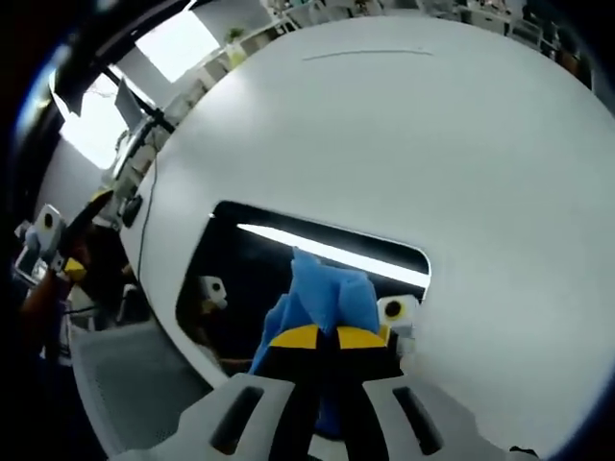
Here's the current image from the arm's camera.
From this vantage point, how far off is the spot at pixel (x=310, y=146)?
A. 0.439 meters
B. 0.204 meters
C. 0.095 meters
B
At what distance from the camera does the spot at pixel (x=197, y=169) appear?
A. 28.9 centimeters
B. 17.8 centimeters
A
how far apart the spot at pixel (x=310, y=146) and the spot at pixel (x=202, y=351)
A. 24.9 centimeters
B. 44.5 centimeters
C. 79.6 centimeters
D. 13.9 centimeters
A
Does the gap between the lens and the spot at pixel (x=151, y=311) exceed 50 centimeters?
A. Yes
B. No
B
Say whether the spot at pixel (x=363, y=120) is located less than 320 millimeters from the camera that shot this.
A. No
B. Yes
B
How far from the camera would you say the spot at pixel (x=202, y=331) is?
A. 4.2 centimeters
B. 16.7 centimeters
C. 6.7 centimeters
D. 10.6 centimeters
B
